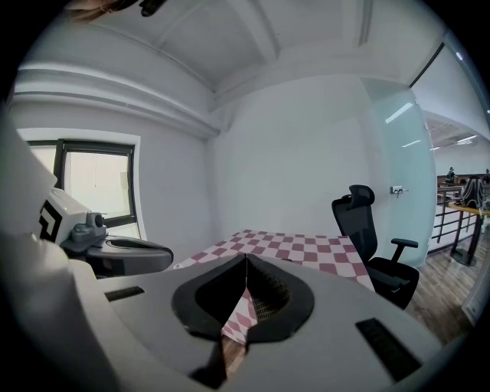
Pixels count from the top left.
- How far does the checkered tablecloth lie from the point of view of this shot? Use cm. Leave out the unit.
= 43.8
